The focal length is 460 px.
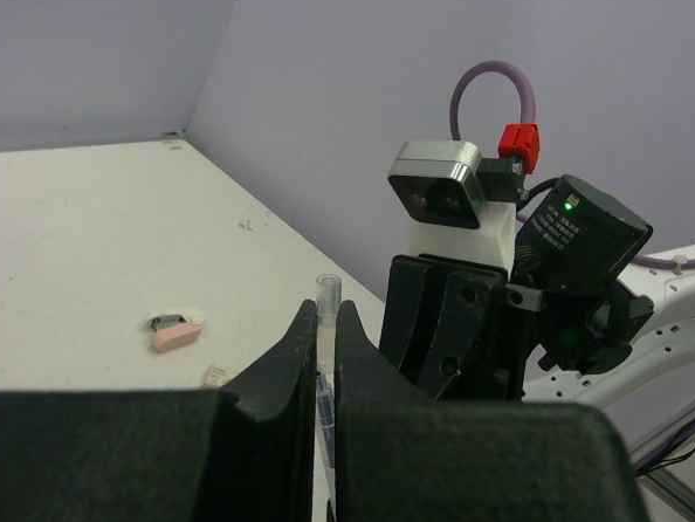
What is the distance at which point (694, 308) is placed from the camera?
373 mm

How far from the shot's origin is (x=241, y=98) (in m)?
0.89

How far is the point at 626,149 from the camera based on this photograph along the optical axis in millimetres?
633

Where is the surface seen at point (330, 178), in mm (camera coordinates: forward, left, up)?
(851, 31, 154)

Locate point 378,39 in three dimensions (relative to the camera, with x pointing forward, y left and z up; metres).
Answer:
(0.747, -0.051, 0.366)

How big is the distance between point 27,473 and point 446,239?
0.22 meters

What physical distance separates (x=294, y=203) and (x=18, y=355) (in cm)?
55.2

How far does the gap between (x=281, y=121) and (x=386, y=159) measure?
8.82 inches

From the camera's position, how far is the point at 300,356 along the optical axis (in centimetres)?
9.9

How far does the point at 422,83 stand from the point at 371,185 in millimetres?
191

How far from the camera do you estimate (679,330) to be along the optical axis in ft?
1.49

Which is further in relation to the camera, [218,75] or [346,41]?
[218,75]

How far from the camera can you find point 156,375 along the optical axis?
18.96 inches

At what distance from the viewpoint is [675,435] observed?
0.71 metres

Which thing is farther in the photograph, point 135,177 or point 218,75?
point 218,75

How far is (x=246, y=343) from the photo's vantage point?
58.0 cm

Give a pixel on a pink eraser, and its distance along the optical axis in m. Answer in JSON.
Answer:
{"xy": [176, 332], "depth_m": 0.509}

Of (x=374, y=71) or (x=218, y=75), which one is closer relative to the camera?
(x=374, y=71)
